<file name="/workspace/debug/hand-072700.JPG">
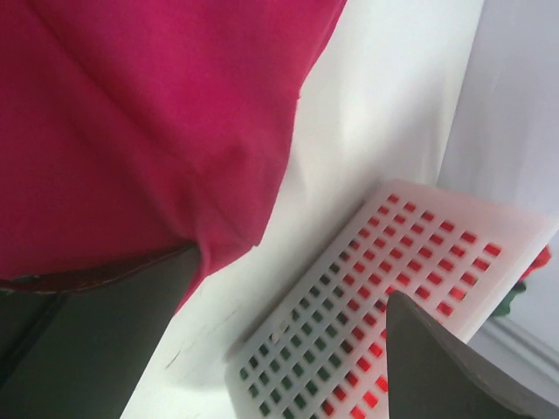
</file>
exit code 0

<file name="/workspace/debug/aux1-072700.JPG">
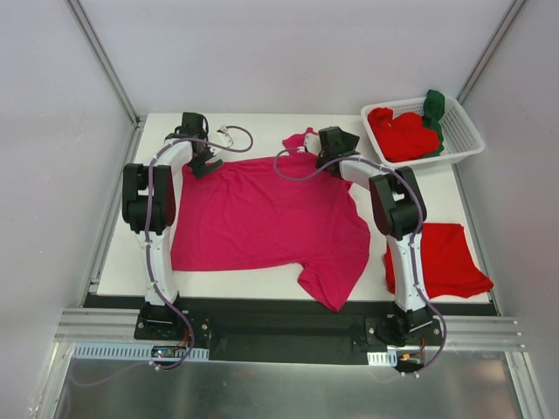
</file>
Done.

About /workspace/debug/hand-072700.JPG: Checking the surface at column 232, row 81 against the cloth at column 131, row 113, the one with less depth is the cloth at column 131, row 113.
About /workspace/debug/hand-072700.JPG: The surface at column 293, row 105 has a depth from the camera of 15 cm.
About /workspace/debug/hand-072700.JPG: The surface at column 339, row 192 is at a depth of 24 cm.
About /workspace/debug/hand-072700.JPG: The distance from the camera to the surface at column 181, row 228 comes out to 13 cm.
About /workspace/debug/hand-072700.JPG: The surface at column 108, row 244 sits 12 cm from the camera.
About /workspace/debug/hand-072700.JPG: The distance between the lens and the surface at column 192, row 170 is 13 cm.
